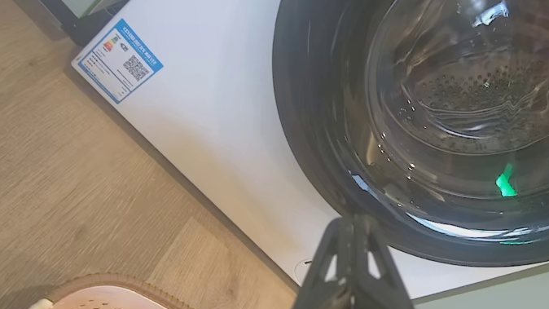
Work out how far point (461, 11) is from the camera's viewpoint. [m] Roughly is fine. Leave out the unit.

0.39

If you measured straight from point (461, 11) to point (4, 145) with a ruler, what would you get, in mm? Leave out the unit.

531

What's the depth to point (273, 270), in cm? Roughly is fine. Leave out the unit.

74

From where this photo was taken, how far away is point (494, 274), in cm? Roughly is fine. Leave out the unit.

57

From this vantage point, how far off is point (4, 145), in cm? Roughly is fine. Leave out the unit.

52

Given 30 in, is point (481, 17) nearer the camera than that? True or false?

true

